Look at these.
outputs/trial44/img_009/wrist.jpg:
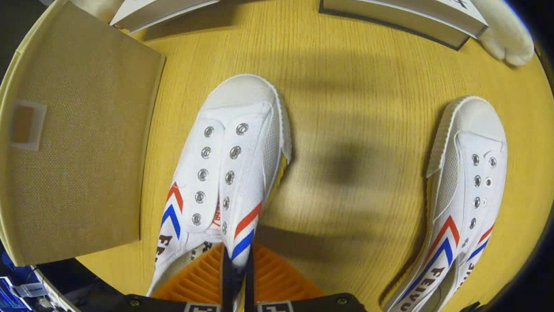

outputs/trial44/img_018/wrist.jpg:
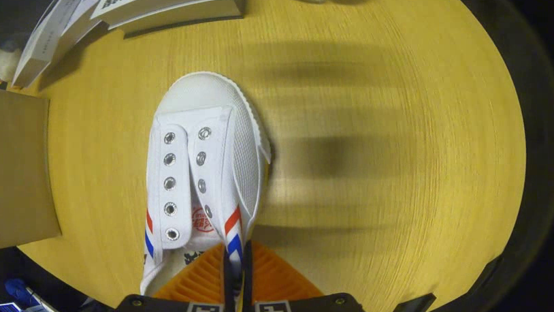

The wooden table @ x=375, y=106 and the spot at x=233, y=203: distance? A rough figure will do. 16 cm.
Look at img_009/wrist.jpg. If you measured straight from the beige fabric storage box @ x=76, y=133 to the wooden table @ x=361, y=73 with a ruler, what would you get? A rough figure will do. 26 cm.
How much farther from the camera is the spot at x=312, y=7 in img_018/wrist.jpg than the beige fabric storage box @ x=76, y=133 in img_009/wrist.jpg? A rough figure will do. 7 cm.
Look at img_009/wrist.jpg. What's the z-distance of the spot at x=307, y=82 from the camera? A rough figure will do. 20 cm.
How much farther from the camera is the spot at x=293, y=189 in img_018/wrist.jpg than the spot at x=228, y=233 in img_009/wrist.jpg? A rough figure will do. 8 cm.
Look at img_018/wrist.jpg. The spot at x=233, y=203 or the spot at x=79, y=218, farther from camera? The spot at x=79, y=218.
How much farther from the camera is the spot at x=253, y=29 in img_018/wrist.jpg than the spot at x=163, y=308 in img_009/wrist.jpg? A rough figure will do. 14 cm.
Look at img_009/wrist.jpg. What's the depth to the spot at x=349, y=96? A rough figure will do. 19 cm.
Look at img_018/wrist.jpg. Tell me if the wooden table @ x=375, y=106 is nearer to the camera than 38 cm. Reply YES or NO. YES.
